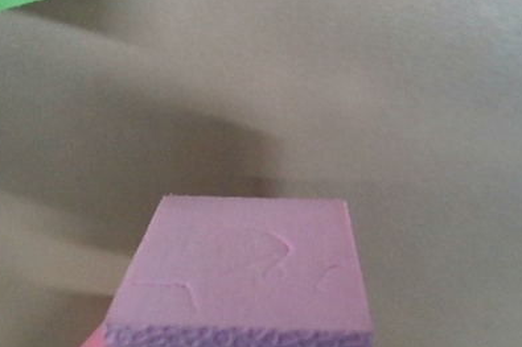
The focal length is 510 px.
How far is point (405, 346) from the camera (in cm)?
25.3
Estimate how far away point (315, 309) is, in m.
0.116
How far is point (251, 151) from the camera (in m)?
0.207
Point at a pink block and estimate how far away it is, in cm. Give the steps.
Position in the image: (239, 329)
Edges: (106, 337), (370, 337)
Span in pixels = 370 − 106 = 264 px
Actual span ≈ 5.8 cm
Distance from the camera = focal length × actual span ÷ span in pixels = 510 × 5.8 ÷ 264 = 11.2 cm
